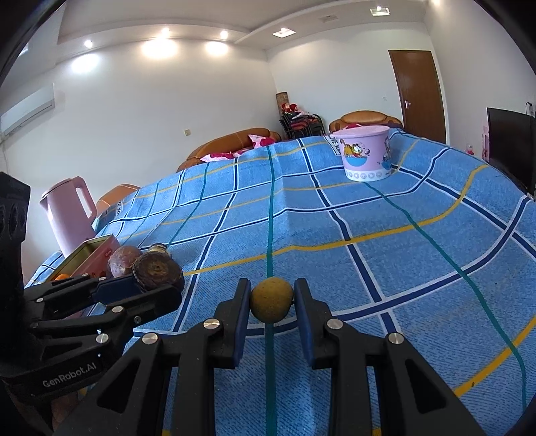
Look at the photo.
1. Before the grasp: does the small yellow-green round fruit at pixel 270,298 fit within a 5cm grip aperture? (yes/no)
Yes.
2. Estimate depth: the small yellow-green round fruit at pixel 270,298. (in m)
Somewhere near 0.105m.
